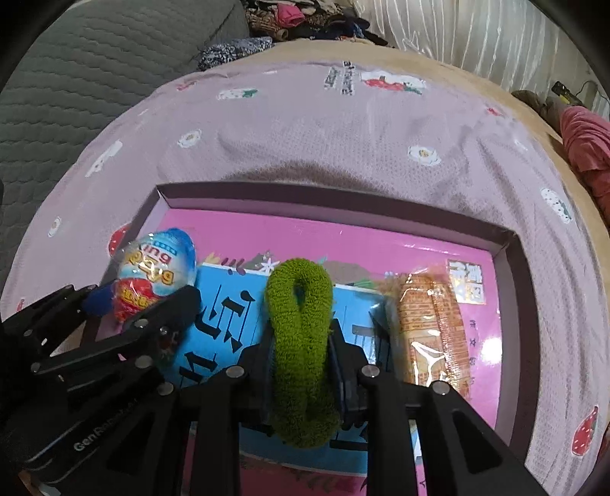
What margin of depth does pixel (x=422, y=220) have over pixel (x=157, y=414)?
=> Approx. 98 mm
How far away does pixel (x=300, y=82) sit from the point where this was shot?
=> Approx. 313 mm
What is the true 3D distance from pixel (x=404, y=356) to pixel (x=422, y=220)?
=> Approx. 96 mm
